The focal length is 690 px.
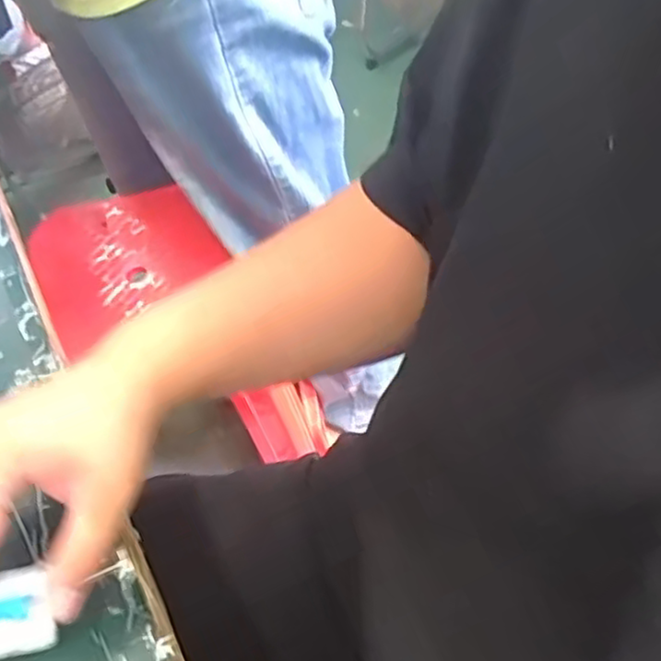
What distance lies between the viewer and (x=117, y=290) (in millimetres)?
913

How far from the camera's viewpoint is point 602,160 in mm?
238

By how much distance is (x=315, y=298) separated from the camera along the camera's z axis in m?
0.423

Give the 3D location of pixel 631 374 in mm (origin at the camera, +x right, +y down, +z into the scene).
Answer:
(100, 18, 228)

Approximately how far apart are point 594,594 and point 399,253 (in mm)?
246

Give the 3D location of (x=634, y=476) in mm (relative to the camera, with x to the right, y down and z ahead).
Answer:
(103, 51, 226)

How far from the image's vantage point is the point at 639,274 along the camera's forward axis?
8.89 inches

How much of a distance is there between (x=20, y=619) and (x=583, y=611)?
0.274m

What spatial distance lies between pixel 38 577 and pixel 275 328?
190 mm

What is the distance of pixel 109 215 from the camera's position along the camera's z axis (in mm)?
962

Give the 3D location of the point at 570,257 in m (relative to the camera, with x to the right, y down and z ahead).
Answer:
(0.084, -0.021, 0.247)

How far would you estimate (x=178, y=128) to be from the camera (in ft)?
2.356

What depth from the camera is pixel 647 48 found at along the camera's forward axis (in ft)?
0.745

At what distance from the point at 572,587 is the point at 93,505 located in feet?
0.756

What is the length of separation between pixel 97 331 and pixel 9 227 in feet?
1.109

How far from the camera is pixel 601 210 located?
0.237 meters

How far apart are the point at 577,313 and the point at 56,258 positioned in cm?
79.8

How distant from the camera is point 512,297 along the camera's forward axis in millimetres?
266
